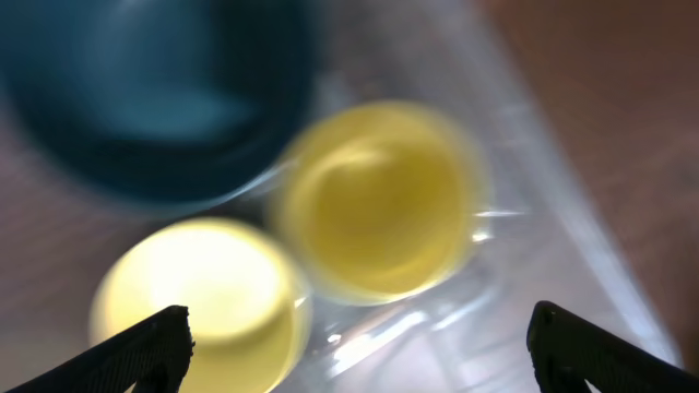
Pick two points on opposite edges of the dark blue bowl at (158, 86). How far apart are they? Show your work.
True size ≈ 15.0 cm
Edge pixels: (11, 104), (308, 104)
Size in pixels = 308 - 11 = 297 px
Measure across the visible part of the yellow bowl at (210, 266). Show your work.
True size ≈ 12.3 cm
Edge pixels: (122, 258), (299, 355)
Size in pixels = sqrt((299 - 122)^2 + (355 - 258)^2) = 202 px
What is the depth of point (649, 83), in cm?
29.2
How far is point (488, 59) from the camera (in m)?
0.281
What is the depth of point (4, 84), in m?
0.175
